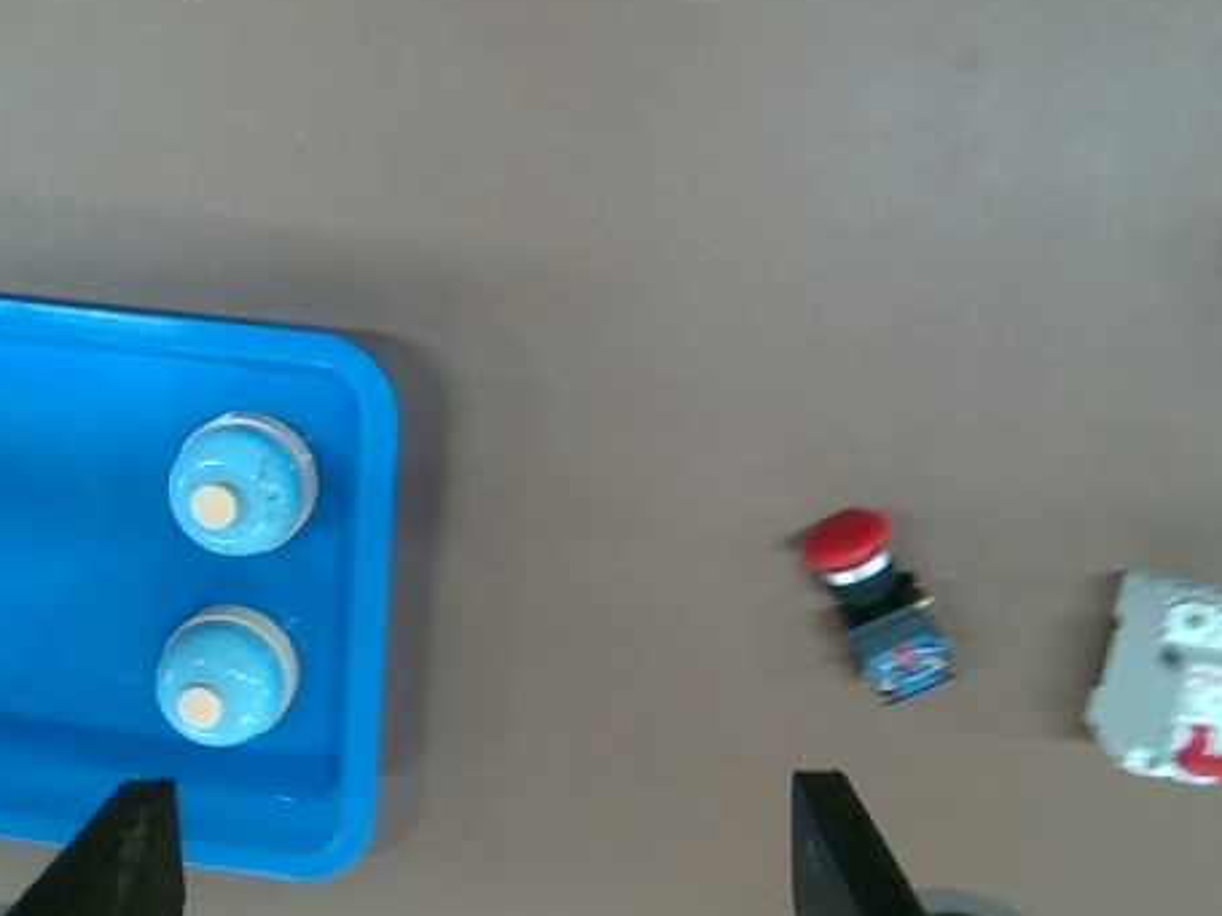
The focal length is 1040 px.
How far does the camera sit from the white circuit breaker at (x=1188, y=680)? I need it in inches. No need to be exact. ~16 in.
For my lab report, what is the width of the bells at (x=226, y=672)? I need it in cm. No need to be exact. ~6 cm.
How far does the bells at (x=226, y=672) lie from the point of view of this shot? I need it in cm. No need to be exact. ~47 cm.
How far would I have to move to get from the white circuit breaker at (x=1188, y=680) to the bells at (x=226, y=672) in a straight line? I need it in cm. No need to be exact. ~40 cm.
